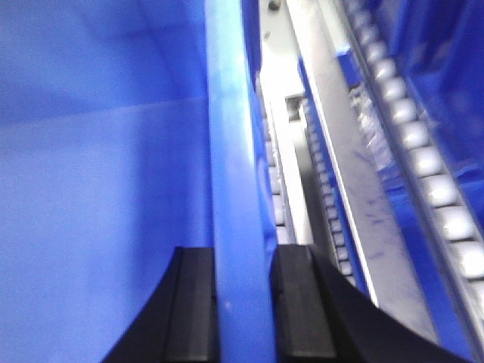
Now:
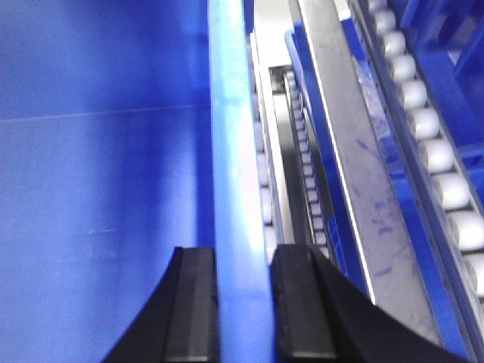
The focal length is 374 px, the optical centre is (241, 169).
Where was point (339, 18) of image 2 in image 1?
[336, 52]
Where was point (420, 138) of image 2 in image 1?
[410, 147]
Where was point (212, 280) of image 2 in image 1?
on the gripper
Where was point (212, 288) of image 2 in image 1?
on the gripper
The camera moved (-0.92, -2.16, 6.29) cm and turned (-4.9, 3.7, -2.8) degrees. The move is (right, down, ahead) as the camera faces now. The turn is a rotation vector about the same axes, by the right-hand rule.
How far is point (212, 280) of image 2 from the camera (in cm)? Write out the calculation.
Same point in image 1: it moves with the camera, so can't triangulate
Depth by eye ≈ 9.6 cm
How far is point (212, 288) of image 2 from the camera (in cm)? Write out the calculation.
Same point in image 1: it moves with the camera, so can't triangulate
Depth by eye ≈ 9.4 cm
